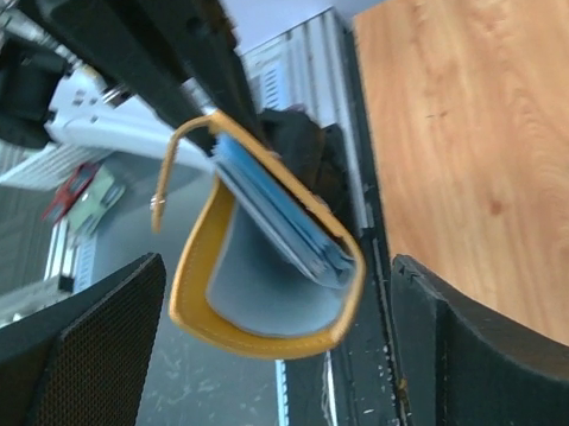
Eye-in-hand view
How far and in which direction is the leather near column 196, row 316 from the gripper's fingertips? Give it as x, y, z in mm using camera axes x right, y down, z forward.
(-26, 18, 13)

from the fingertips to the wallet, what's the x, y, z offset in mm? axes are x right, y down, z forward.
(-5, 13, 25)

